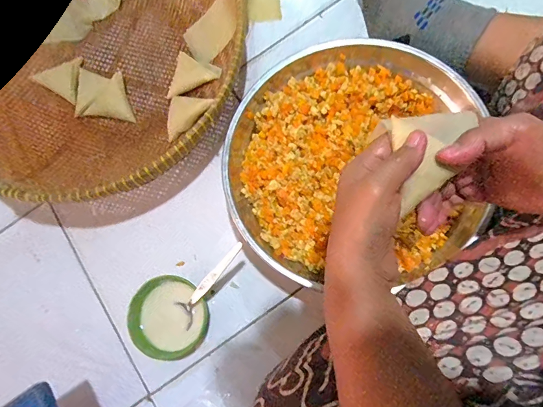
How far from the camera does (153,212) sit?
51.9cm

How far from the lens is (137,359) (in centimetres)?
46.9

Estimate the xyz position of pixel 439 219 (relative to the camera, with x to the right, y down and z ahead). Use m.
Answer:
(0.141, 0.013, 0.318)

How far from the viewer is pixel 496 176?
0.288 m

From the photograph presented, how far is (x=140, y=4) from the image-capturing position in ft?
1.921

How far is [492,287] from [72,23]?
667 millimetres

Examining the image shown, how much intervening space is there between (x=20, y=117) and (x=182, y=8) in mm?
282

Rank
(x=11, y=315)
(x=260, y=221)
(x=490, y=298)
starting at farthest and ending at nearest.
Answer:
1. (x=11, y=315)
2. (x=260, y=221)
3. (x=490, y=298)

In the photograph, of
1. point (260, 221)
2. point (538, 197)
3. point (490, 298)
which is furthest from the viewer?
point (260, 221)

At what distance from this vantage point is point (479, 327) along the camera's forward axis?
28.8 cm

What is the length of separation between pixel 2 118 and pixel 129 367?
0.384m

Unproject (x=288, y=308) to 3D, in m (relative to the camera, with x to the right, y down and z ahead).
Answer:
(0.021, 0.128, 0.460)

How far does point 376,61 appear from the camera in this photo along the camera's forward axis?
1.523 feet

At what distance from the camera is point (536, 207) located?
0.290 m

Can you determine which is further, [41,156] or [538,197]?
[41,156]

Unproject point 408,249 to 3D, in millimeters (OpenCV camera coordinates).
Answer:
(144, 48, 398)

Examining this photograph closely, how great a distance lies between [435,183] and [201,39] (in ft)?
1.378

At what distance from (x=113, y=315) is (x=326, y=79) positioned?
401 millimetres

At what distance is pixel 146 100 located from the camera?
55.4 centimetres

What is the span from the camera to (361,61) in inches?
18.43

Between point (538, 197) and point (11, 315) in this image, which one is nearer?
point (538, 197)

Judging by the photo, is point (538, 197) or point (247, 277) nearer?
point (538, 197)

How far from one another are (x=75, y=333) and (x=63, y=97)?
335 mm
